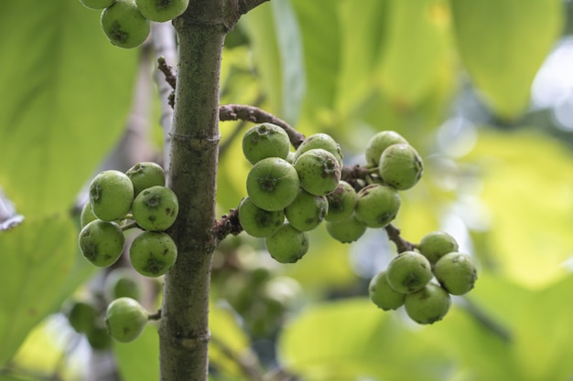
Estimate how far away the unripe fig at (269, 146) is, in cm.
108.3
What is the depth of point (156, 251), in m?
1.06
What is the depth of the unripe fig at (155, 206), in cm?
105.9
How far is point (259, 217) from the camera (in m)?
1.08
